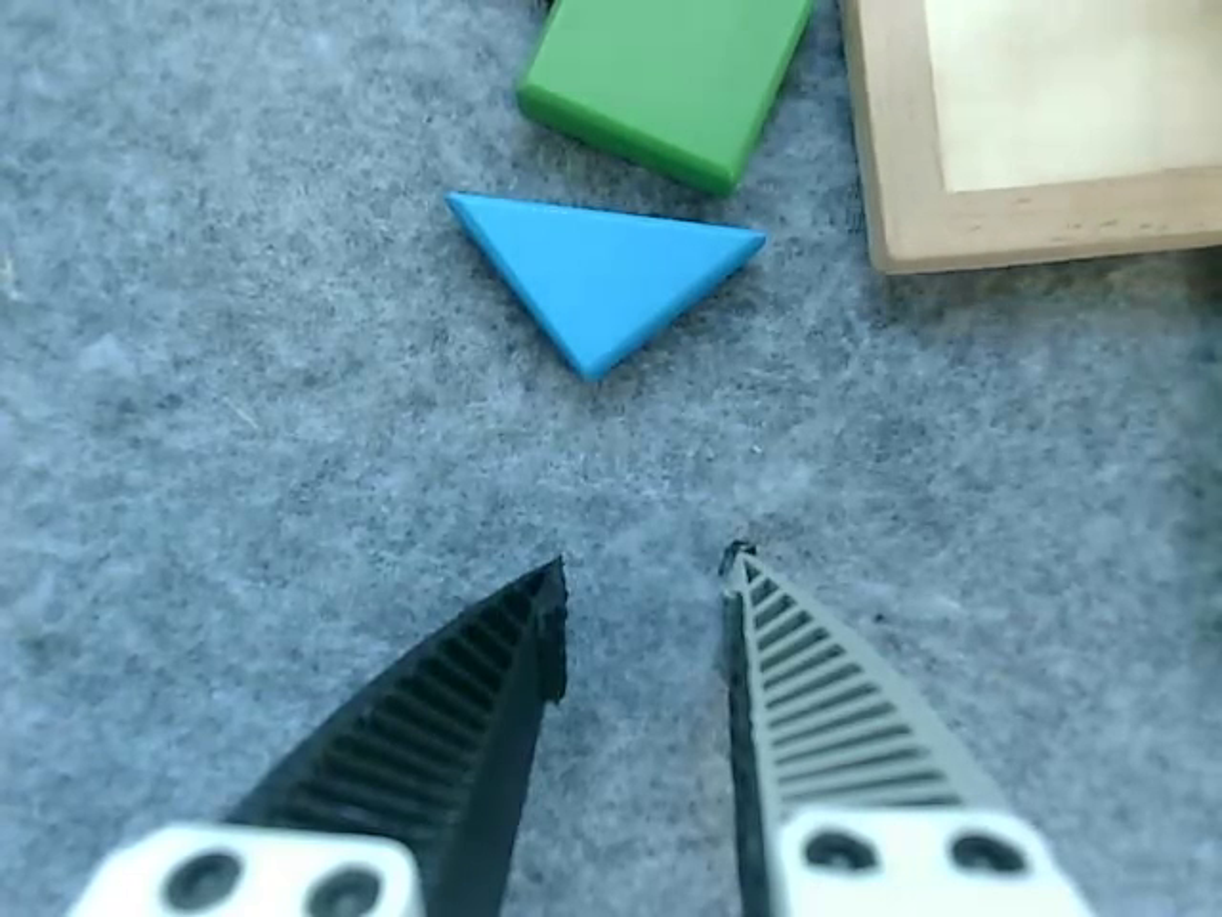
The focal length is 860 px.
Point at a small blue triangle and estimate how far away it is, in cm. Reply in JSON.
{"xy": [602, 268], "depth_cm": 12.2}
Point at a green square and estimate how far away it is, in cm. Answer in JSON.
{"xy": [669, 77], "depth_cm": 12.2}
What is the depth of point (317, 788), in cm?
8.3
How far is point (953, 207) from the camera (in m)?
0.122
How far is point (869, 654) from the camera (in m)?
0.098
